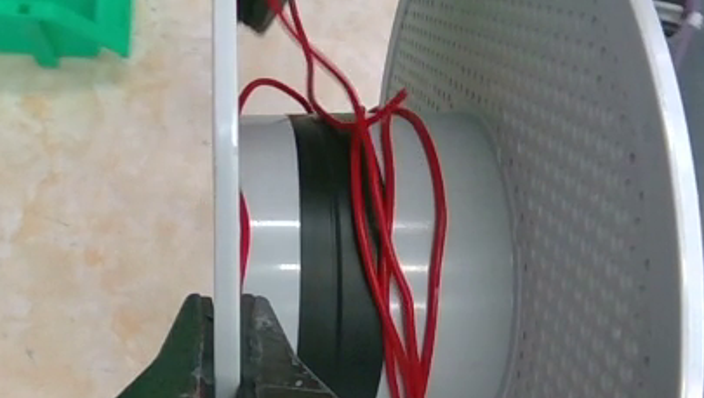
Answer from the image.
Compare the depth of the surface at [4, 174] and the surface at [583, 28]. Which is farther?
the surface at [4, 174]

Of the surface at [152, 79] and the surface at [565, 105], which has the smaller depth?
the surface at [565, 105]

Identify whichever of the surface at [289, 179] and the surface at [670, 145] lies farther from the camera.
the surface at [289, 179]

